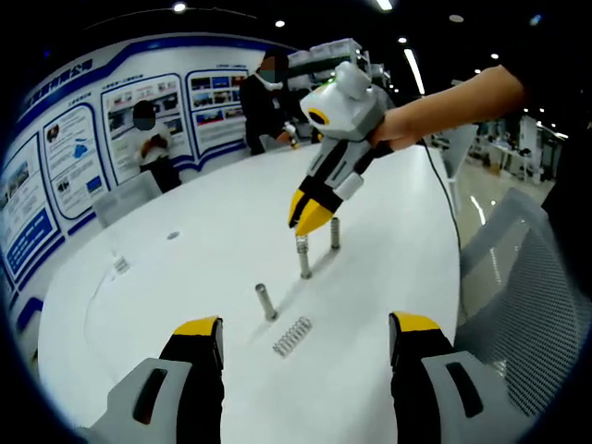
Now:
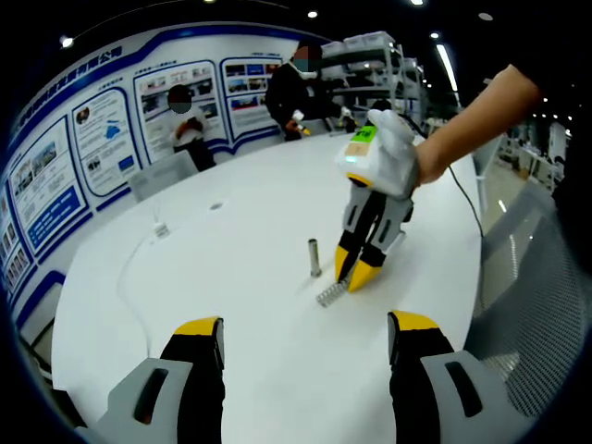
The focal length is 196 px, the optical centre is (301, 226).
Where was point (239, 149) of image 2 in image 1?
[204, 165]
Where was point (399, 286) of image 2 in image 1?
[366, 325]
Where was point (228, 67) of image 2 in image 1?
[193, 81]
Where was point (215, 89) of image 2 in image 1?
[181, 103]
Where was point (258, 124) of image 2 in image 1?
[223, 138]
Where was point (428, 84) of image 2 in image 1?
[395, 89]
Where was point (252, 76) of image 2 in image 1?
[218, 89]
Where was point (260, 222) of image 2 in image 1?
[215, 254]
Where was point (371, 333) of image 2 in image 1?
[336, 382]
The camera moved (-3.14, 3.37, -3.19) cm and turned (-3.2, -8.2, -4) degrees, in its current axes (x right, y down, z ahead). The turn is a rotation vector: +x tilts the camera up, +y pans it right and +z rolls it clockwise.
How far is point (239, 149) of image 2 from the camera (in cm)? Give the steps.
Match in image 1: (204, 165)
Lens distortion: too large to triangulate
Depth by eye ≈ 220.3 cm
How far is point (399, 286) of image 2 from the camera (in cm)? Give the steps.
Match in image 1: (366, 325)
Lens distortion: too large to triangulate
Depth by eye ≈ 23.1 cm
